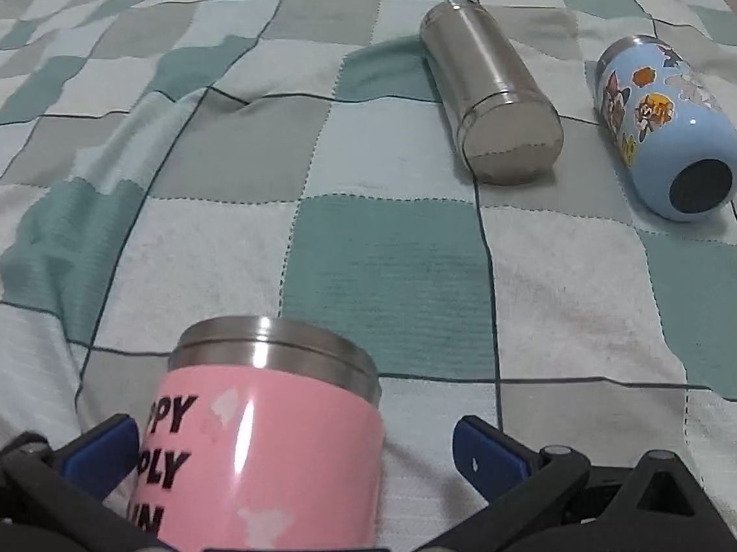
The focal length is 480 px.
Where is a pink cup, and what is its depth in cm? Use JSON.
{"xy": [262, 449], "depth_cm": 12.7}
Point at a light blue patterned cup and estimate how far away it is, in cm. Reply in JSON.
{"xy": [679, 148], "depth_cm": 19.2}
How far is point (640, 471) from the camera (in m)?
0.07
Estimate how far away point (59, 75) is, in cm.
42.3
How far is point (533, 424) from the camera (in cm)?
18.8
